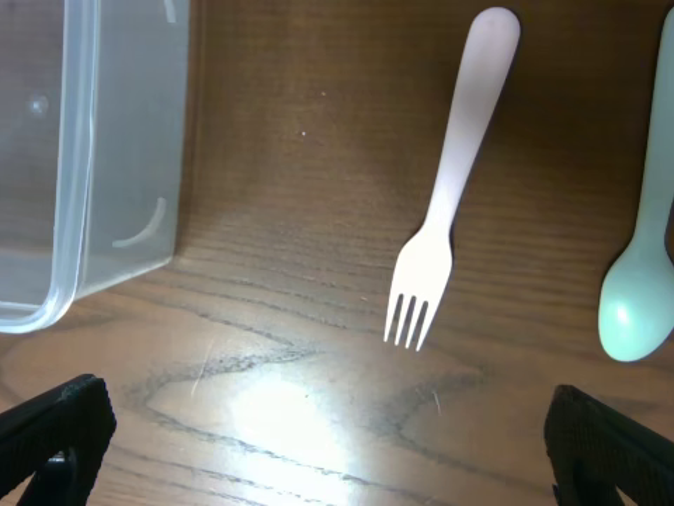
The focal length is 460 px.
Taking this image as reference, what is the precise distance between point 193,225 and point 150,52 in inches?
3.37

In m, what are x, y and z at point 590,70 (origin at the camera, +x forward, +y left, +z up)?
(0.207, -0.114, 0.082)

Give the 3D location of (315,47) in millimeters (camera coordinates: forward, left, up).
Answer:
(221, 11, 100)

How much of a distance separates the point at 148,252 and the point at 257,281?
0.056 meters

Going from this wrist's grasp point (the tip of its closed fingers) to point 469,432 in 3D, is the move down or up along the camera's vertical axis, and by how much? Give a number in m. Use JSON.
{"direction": "down", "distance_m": 0.055}

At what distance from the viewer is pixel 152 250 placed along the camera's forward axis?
0.226m

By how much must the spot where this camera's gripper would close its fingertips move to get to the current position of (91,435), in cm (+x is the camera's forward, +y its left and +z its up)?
(-0.5, 4.6, -0.2)

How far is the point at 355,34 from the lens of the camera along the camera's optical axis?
21.8cm

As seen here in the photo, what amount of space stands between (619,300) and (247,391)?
0.185 metres

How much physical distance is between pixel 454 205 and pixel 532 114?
0.054m

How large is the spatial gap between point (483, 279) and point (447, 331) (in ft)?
0.101

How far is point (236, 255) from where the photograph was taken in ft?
0.769

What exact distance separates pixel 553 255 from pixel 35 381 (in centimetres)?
28.7

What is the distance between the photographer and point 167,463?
25.0cm

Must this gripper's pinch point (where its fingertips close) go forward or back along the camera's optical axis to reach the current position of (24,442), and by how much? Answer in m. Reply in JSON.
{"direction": "back", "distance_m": 0.024}

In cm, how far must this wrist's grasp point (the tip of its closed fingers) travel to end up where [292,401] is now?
15.1

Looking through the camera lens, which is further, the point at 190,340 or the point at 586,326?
the point at 190,340

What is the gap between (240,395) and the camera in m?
0.241

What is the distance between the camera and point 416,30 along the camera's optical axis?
0.214 metres

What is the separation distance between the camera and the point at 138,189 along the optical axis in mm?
208

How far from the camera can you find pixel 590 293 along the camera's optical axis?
0.708ft

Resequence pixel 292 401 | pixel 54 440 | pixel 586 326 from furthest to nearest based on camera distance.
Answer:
pixel 292 401 → pixel 586 326 → pixel 54 440

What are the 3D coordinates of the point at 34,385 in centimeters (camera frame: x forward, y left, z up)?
(25.6, 17.5, -7.7)

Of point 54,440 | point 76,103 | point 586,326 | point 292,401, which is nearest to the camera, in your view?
point 54,440

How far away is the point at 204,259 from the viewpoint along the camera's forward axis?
0.776ft

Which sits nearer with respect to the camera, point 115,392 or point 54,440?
point 54,440

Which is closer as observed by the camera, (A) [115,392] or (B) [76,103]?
(B) [76,103]
